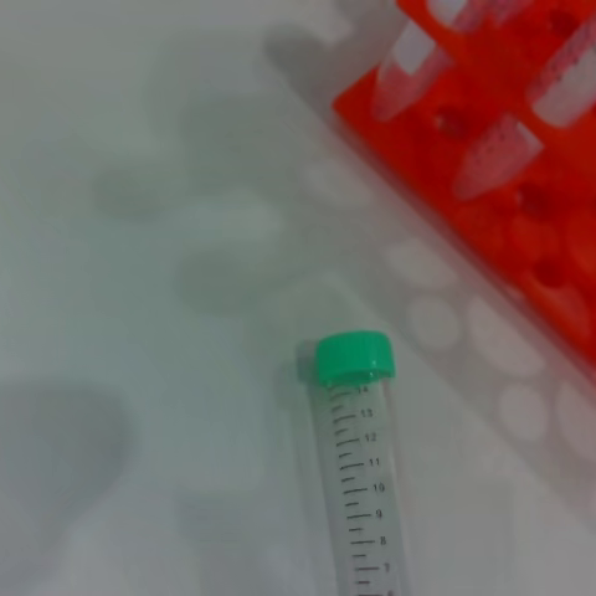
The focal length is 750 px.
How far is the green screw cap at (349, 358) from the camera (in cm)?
19.3
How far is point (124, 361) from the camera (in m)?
0.202
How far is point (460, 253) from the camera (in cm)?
23.9
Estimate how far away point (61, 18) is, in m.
0.237
